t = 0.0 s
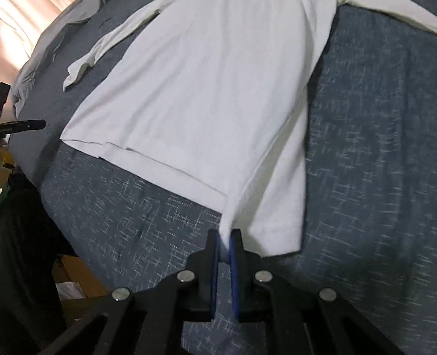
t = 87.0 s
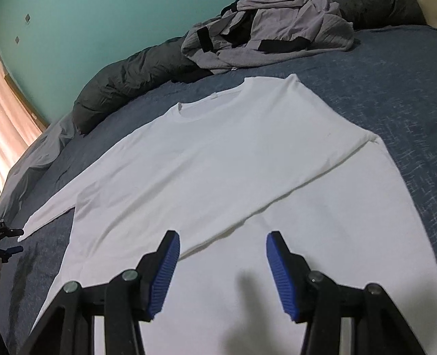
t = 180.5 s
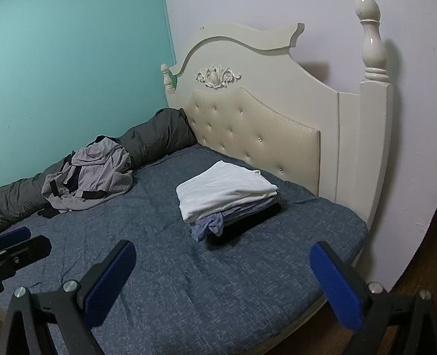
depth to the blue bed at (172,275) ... 49.4 centimetres
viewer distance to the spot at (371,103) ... 34.4 centimetres
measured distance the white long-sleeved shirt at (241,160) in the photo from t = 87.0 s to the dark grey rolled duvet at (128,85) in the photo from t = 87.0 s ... 81.8 centimetres
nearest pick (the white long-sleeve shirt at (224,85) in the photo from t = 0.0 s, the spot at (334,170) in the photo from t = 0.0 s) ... the spot at (334,170) in the photo from t = 0.0 s
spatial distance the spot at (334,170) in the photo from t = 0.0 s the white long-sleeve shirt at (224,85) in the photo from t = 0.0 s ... 13.7 centimetres
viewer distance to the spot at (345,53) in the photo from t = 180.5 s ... 41.8 centimetres
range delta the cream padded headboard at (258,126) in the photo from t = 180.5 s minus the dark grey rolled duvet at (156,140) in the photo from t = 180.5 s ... -42.7 centimetres
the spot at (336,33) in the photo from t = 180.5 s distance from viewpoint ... 40.5 centimetres
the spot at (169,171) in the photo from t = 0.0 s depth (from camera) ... 20.6 centimetres
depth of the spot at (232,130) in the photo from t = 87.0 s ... 30.8 centimetres
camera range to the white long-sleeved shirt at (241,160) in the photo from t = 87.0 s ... 25.2 centimetres
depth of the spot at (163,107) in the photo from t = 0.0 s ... 24.0 centimetres
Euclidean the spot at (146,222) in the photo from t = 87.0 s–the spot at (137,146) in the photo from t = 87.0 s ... 23.4 centimetres
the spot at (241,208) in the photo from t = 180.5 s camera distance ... 53.4 centimetres
